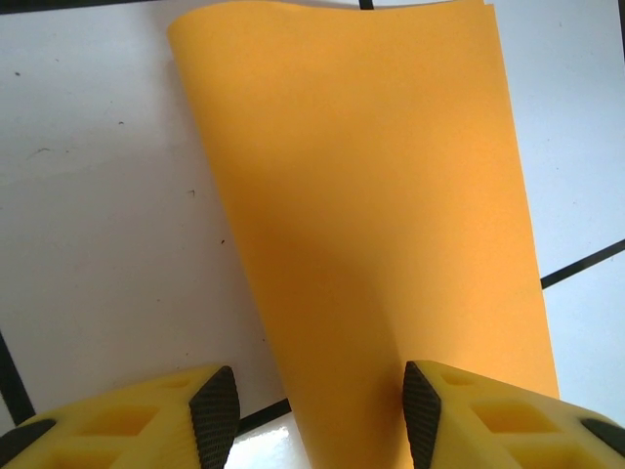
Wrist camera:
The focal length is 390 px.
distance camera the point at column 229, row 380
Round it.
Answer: 4 inches
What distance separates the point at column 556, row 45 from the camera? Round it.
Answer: 5 inches
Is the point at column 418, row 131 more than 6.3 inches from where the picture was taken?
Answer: no
